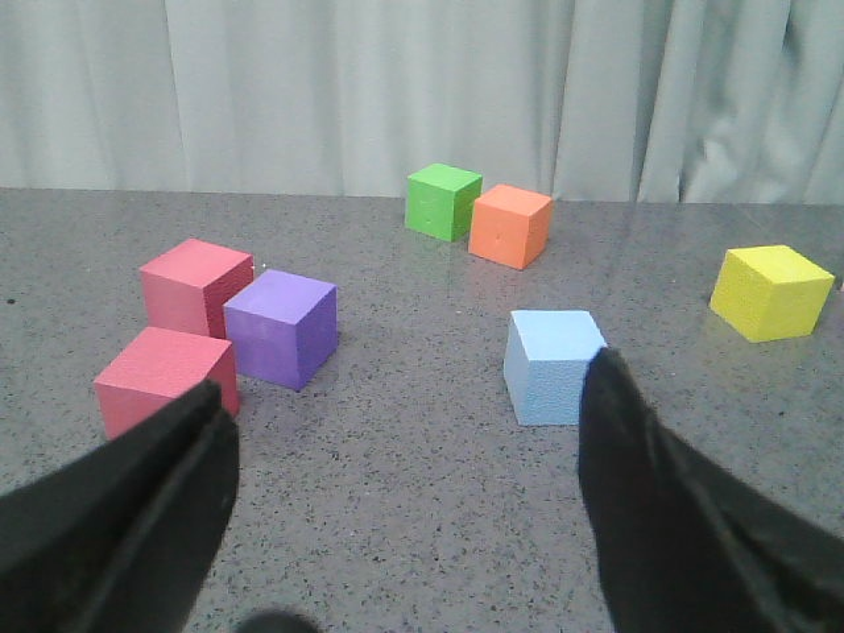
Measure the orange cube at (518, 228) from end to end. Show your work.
Real size ≈ 8.4 cm
Edges: (472, 217), (548, 235)
Apparent size = √((548 − 472)² + (235 − 217)²) = 78 px
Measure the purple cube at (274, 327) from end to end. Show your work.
Real size ≈ 9.0 cm
Edges: (224, 315), (336, 342)
Apparent size = √((336 − 224)² + (342 − 315)²) = 115 px
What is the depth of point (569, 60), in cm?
71.3
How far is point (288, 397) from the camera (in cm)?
47.3
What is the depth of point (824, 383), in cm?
51.5
